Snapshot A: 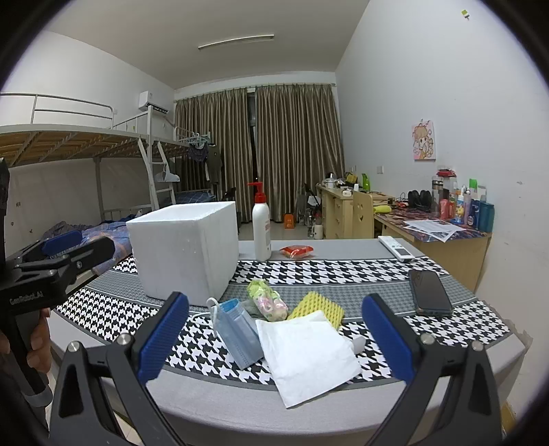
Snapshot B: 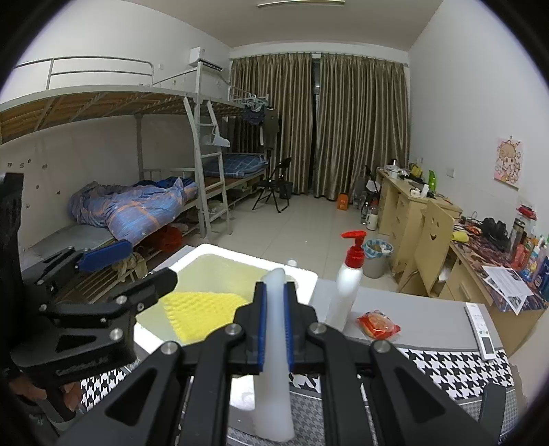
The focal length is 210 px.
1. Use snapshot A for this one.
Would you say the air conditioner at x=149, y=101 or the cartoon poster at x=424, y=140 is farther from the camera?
the air conditioner
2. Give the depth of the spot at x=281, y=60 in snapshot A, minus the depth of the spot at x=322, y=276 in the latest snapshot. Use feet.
3.8 ft
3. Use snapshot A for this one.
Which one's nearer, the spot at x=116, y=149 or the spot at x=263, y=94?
the spot at x=116, y=149
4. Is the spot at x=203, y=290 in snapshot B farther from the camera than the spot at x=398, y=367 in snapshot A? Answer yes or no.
yes
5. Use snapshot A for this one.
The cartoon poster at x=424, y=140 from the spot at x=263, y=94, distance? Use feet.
10.9 ft
